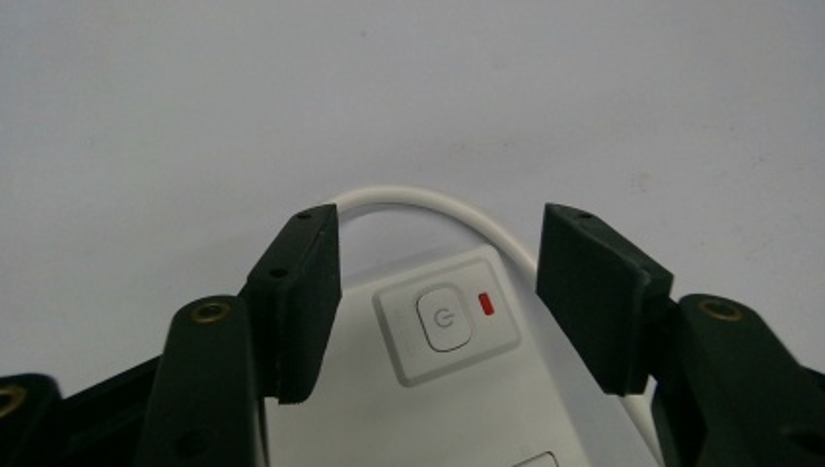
How long is the switch @ [442, 314] at its longest point? In millimetres, please.
18
The switch @ [442, 314]: how wide? In millimetres, please.
12
